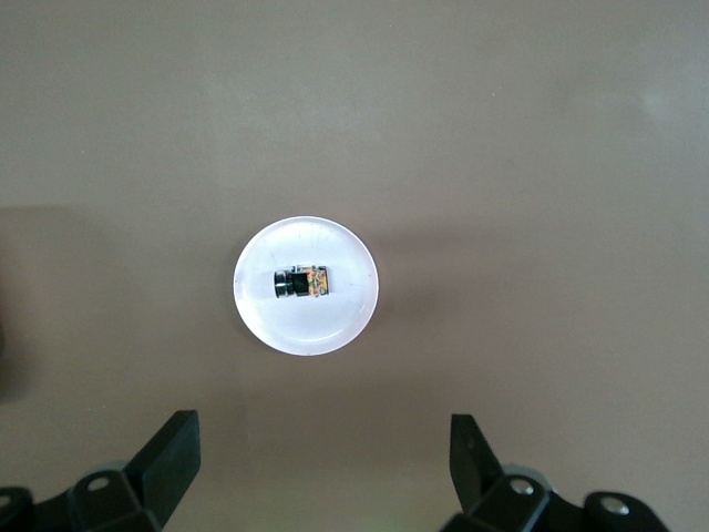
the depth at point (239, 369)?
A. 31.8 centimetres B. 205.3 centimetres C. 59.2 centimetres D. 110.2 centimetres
C. 59.2 centimetres
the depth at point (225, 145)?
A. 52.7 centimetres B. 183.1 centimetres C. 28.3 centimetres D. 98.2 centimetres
A. 52.7 centimetres
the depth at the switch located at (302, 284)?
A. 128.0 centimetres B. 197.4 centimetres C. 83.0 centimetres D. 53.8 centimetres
D. 53.8 centimetres
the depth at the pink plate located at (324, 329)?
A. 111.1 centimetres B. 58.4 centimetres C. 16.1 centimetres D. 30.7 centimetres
B. 58.4 centimetres
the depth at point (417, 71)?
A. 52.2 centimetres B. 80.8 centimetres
A. 52.2 centimetres
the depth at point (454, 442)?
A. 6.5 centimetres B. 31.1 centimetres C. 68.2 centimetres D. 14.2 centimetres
D. 14.2 centimetres
